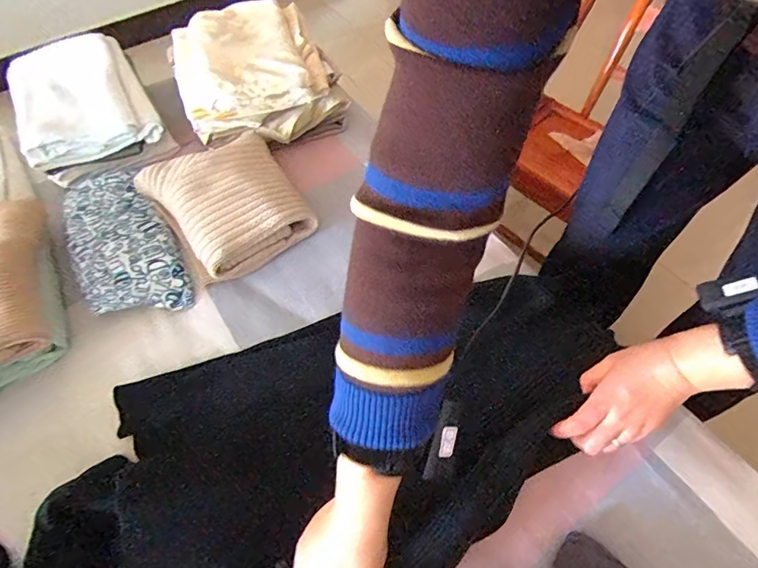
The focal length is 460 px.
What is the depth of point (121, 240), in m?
0.644
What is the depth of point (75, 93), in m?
0.715
